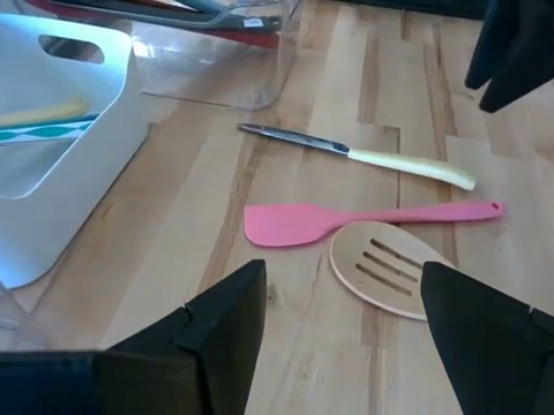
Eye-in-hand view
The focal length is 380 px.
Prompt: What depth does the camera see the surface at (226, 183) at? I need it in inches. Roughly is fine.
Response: 12

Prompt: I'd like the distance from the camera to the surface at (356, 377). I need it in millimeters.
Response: 212

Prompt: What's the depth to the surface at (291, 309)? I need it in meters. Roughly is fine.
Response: 0.24

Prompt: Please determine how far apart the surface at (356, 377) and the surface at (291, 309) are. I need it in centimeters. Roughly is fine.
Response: 6

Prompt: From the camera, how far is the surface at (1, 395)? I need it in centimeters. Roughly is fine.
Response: 4

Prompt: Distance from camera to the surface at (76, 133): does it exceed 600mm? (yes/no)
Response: no

